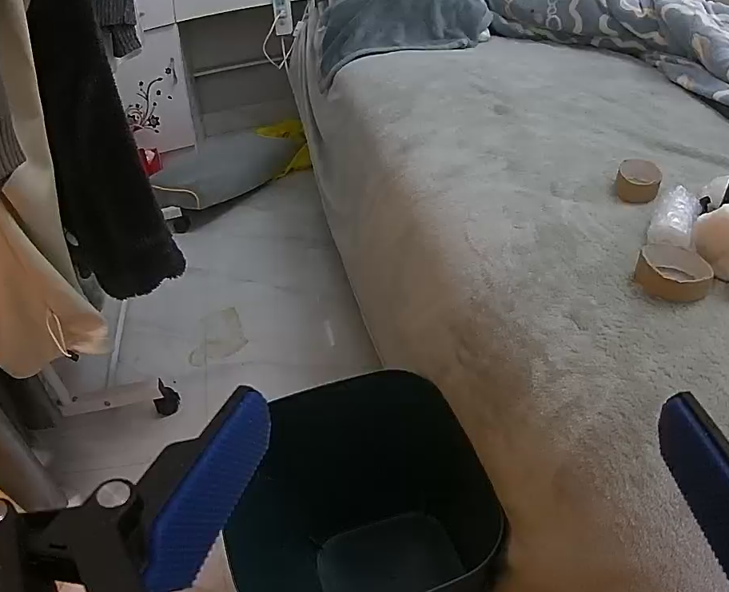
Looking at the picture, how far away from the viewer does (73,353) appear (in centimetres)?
53.4

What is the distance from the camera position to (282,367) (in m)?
0.887

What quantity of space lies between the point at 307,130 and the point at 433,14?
47.2cm

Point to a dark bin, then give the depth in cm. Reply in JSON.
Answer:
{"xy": [368, 513], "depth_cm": 60.7}

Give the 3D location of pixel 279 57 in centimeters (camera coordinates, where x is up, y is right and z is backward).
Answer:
(84.6, -34.0, -162.4)

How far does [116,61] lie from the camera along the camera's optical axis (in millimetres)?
934

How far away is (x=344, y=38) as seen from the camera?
1014 millimetres

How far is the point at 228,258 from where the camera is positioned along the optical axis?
1.191 m

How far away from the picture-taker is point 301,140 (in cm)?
158.3

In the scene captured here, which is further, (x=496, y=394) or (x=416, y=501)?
(x=416, y=501)

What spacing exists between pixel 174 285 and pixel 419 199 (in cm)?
81.7

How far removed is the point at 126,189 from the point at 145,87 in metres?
1.170

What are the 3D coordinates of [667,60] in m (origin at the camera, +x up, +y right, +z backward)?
(0.487, 0.610, -0.785)

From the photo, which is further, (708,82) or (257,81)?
(257,81)

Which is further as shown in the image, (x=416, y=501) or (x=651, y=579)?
(x=416, y=501)

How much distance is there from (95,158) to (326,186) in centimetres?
58.3

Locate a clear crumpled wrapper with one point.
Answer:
[672, 217]

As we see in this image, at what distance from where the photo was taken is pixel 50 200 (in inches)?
18.41

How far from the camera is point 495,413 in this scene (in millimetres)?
324

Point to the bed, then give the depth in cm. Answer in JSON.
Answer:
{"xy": [504, 221], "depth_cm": 39.7}
